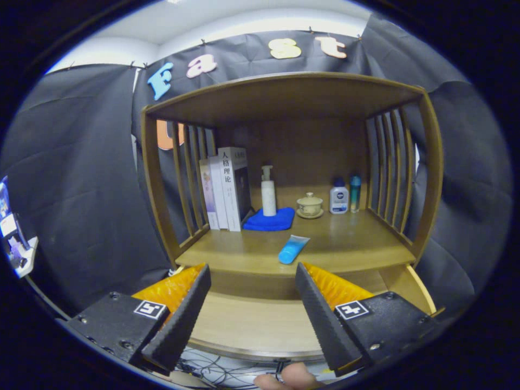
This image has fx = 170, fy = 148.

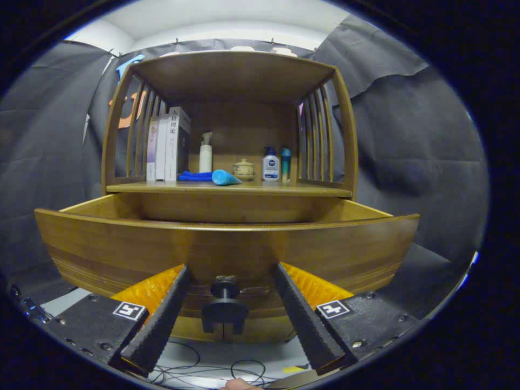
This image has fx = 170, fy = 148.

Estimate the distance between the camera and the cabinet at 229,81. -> 0.429 m.
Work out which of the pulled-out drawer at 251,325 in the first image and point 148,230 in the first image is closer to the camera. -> The pulled-out drawer at 251,325 in the first image.
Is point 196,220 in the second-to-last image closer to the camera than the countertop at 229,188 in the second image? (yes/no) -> No.
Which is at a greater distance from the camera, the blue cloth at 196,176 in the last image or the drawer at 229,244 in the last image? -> The blue cloth.
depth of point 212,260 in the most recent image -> 0.130 m.
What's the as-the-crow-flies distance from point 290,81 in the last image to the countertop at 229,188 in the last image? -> 0.443 m.
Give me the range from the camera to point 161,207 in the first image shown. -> 0.316 m.
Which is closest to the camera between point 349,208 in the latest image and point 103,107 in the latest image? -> Point 349,208 in the latest image.
